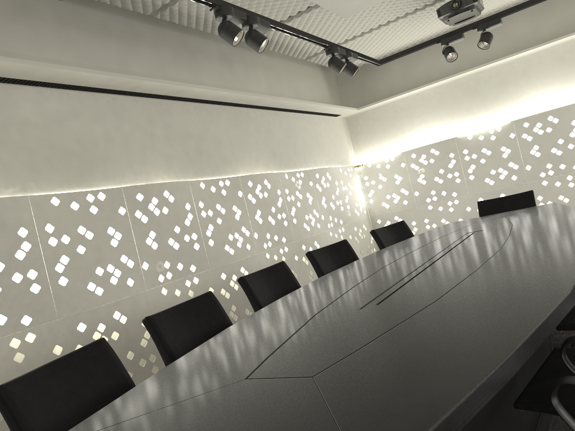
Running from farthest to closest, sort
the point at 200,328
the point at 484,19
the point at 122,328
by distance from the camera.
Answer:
the point at 484,19 → the point at 122,328 → the point at 200,328

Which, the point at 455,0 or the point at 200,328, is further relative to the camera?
the point at 455,0

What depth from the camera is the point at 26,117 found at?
8.81 ft

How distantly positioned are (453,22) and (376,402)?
408cm

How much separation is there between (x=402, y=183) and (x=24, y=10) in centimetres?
419

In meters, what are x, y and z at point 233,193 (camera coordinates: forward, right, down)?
(3.96, -0.43, -0.17)

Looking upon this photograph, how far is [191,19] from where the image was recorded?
3.50 m

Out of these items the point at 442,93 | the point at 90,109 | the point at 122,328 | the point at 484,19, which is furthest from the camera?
the point at 442,93

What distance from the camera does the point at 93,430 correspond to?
3.39 feet

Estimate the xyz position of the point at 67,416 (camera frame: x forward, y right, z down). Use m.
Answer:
(1.34, -0.59, 0.54)

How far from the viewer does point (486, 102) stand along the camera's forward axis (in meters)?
5.35

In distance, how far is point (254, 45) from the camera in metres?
2.62

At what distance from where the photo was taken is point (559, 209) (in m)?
2.98

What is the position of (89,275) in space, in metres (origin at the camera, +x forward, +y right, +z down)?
(2.73, -1.08, 0.33)

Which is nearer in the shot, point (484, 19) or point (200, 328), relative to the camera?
point (200, 328)

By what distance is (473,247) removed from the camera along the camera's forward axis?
229 cm

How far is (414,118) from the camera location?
578cm

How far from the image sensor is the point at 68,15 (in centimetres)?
305

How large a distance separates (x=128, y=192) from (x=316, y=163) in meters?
2.64

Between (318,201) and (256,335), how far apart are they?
141 inches

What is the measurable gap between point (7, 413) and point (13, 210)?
1510mm

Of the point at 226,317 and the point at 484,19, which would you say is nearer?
the point at 226,317

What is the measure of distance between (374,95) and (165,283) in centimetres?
382
